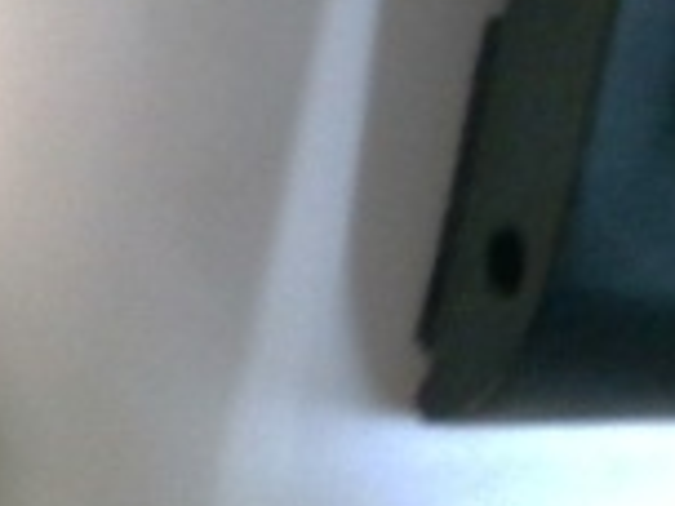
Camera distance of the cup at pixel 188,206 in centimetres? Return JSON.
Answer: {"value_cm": 5.4}
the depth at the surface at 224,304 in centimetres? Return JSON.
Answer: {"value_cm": 5.6}
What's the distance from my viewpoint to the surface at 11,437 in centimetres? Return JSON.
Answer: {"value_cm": 6.6}
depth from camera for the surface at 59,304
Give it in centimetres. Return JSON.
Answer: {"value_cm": 6.0}
